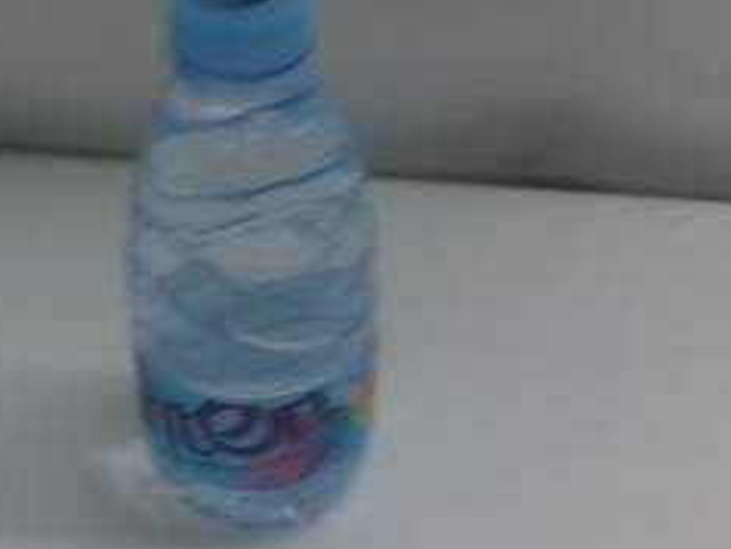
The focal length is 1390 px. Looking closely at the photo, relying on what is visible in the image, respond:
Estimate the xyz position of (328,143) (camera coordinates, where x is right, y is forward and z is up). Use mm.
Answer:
(-8, 325, 30)

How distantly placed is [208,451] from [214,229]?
0.226 feet

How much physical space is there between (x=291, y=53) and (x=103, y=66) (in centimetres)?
22.1

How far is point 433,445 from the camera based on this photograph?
0.415 meters

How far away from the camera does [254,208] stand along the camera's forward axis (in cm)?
32.3

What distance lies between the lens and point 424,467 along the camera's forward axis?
1.344 ft

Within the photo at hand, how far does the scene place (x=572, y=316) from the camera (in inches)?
17.98

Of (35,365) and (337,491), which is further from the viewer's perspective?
(35,365)

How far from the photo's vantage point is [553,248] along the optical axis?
48.0cm

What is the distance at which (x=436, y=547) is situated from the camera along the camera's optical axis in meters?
0.390

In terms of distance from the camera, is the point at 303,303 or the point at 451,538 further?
the point at 451,538

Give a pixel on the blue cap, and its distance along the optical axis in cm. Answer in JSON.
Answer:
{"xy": [245, 1], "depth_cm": 29.1}

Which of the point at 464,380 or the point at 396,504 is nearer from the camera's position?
the point at 396,504

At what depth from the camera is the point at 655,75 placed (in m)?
0.503

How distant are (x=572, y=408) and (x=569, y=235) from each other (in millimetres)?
77

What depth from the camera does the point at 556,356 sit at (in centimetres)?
44.4

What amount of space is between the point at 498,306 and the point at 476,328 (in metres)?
0.012

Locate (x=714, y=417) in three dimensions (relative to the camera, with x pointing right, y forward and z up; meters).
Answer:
(0.099, 0.429, -0.041)
